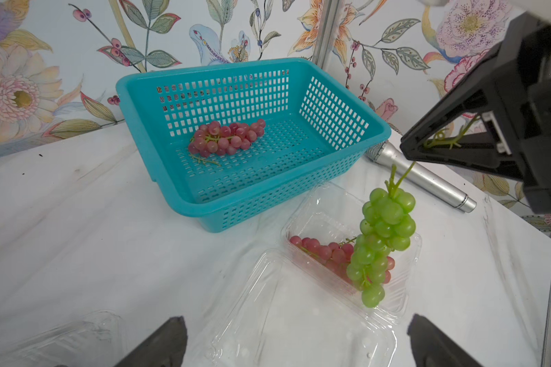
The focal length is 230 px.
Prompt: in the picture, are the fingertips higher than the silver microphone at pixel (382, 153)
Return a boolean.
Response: False

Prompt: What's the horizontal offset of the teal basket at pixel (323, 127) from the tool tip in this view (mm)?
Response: Right by 51 mm

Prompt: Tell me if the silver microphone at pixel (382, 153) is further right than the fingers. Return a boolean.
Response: True

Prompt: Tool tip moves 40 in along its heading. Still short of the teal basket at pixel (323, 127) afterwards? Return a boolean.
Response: False

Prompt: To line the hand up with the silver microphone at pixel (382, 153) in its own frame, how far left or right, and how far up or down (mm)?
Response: Right by 168 mm, then down by 41 mm

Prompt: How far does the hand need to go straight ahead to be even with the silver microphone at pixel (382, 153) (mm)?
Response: ~388 mm

